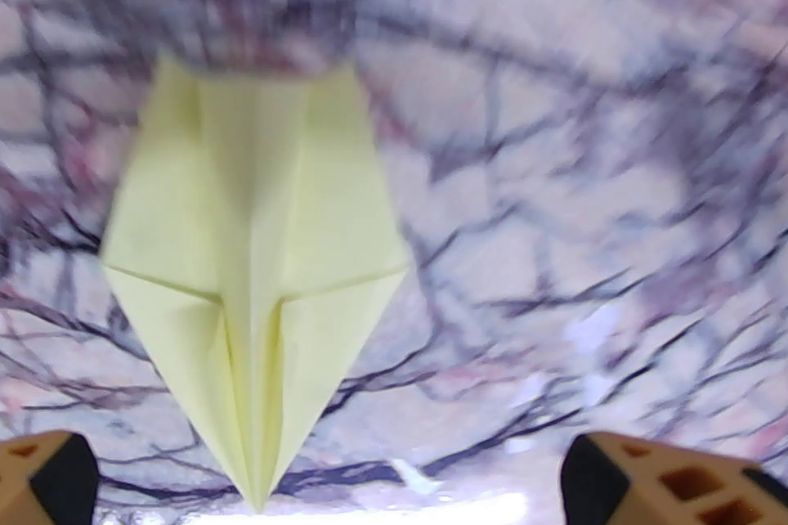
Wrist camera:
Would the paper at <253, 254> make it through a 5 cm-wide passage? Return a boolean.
false
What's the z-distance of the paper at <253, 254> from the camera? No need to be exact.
around 23 cm
